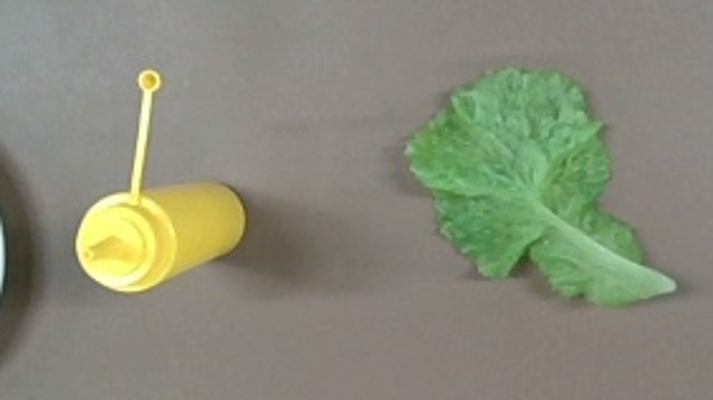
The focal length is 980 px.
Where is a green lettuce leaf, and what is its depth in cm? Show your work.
Location: (511, 163)
Opposite edges: (474, 84), (579, 295)
Span in pixels = sqrt((579 - 474)^2 + (295 - 84)^2) = 236 px
Real span ≈ 14.0 cm
Distance = focal length * real span / span in pixels = 980 * 14.0 / 236 = 58.1 cm
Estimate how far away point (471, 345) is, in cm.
60.6
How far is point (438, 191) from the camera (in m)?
0.577
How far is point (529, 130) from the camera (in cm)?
58.1
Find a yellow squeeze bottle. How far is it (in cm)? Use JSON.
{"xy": [140, 239], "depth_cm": 45.3}
